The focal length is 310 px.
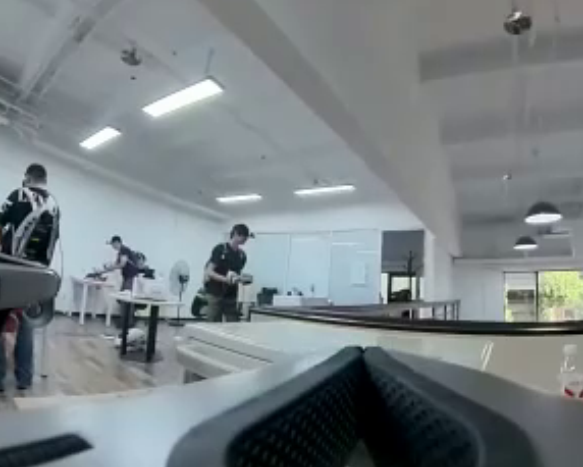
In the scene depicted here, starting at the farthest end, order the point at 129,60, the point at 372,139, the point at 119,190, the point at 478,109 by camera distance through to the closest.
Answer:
the point at 119,190, the point at 478,109, the point at 129,60, the point at 372,139

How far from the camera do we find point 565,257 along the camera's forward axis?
13.715ft

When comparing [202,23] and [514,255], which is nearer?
[202,23]

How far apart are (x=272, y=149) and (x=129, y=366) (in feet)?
12.17

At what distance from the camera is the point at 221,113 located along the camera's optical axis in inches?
166.30

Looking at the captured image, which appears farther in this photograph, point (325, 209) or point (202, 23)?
point (325, 209)

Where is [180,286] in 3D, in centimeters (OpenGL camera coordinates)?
(-208.9, -99.5, -584.0)

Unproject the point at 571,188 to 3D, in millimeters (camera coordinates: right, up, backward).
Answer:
(4929, 719, -3987)

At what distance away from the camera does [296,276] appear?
5784 millimetres

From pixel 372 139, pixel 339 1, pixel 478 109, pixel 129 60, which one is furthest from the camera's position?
pixel 478 109

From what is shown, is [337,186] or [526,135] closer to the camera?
[526,135]

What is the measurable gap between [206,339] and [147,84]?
13.911 feet

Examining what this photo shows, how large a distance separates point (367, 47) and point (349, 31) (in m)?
0.30

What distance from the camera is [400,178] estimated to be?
2.64 m

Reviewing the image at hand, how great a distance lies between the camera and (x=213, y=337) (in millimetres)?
428

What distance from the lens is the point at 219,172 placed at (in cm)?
624.1

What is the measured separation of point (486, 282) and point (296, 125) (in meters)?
4.27

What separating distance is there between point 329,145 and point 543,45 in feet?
10.83

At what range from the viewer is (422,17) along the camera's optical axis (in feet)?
7.55

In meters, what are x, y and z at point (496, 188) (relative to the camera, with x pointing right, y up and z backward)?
(3.604, 0.760, -4.609)

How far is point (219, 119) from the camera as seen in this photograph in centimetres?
437.7

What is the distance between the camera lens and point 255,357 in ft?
1.25

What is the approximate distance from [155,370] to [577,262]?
264.82 inches
